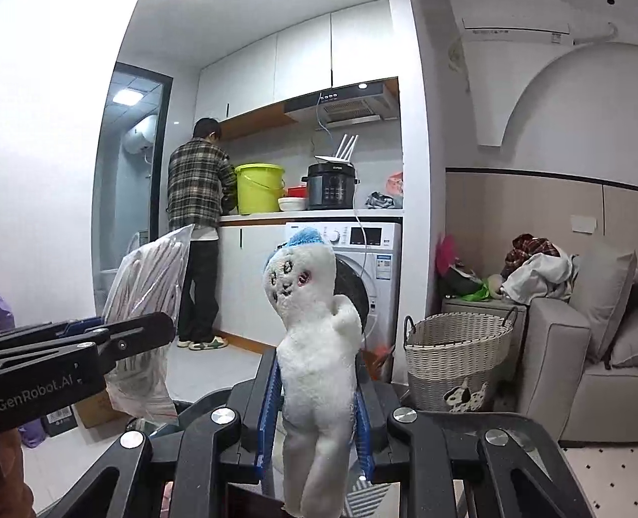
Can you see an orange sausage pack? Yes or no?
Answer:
No.
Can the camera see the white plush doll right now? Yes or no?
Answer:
Yes.
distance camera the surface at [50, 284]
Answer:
It's roughly 1.02 metres from the lens.
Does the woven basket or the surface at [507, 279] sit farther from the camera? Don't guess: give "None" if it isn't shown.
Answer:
The surface at [507, 279] is further away.
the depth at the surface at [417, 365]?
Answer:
Looks like 1.04 metres.
